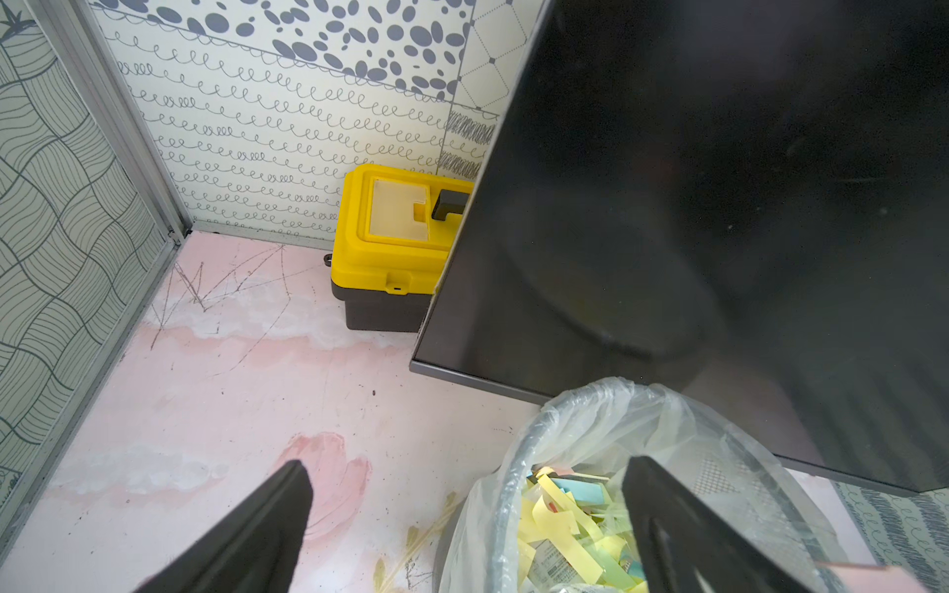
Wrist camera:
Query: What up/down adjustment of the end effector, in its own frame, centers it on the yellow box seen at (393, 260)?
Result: The gripper's vertical error to the yellow box seen at (393, 260), expressed in its own frame, is 5.6 centimeters down.
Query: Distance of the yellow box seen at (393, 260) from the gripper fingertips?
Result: About 30.8 centimeters from the yellow box seen at (393, 260).
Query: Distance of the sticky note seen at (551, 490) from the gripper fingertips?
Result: About 30.1 centimeters from the sticky note seen at (551, 490).
